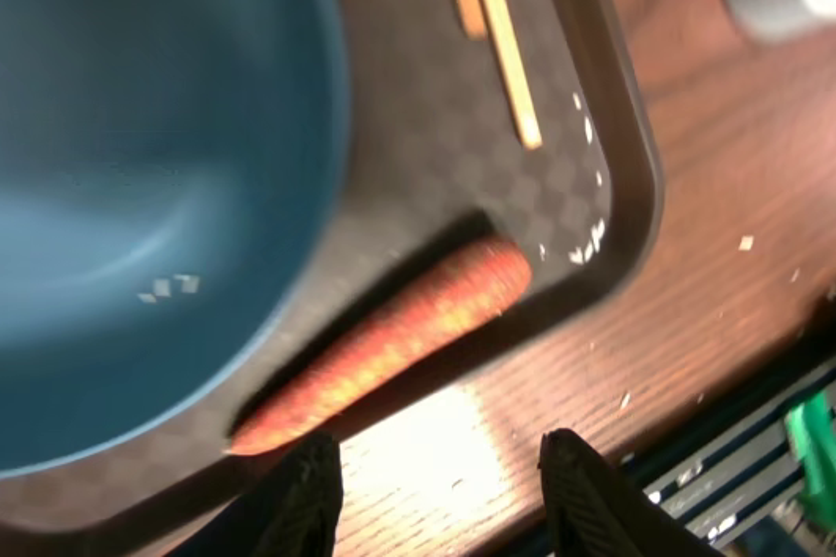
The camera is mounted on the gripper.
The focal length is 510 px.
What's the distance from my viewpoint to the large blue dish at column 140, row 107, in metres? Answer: 0.166 m
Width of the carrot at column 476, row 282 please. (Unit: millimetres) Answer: 23 mm
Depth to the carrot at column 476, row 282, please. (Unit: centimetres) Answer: 18.0 cm
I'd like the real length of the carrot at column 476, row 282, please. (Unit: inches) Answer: 5.0 in
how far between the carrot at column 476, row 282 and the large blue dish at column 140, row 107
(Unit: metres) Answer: 0.125 m
